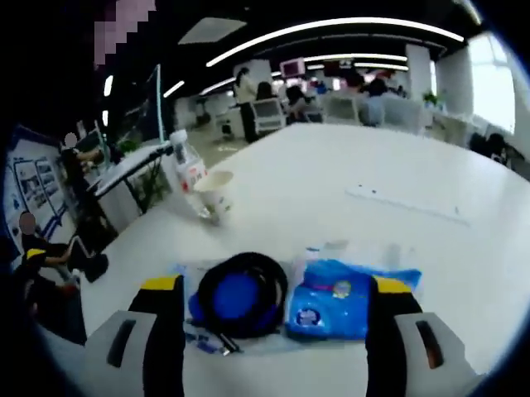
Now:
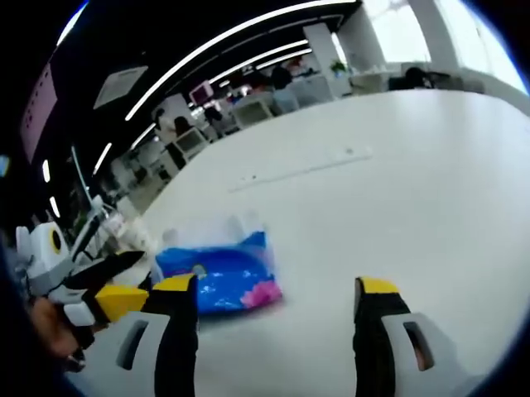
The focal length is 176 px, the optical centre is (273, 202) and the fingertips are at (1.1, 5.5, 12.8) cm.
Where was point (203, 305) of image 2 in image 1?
[347, 328]
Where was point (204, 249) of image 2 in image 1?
[362, 270]
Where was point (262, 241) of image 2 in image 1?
[416, 279]
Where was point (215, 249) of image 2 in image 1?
[371, 273]
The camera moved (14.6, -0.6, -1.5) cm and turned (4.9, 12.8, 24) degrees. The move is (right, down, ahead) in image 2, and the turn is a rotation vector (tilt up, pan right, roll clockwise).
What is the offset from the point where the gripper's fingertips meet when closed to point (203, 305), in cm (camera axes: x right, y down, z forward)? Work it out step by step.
Match in image 1: (347, 328)
Lens distortion: too large to triangulate
Depth by eye ≈ 14.0 cm
Right of the camera ≈ -6.8 cm
Down from the camera ≈ 10.1 cm
From the fingertips = (right, down, depth) - fingertips = (-6.8, 10.1, 14.0) - (1.1, 5.5, 12.8) = (-7.9, 4.6, 1.2) cm
Between the fingers? no
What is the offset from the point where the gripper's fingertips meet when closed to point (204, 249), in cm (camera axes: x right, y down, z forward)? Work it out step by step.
Match in image 1: (362, 270)
Lens distortion: too large to triangulate
Depth by eye ≈ 17.2 cm
Right of the camera ≈ -7.3 cm
Down from the camera ≈ 5.0 cm
From the fingertips = (right, down, depth) - fingertips = (-7.3, 5.0, 17.2) - (1.1, 5.5, 12.8) = (-8.4, -0.5, 4.4) cm
Between the fingers? no
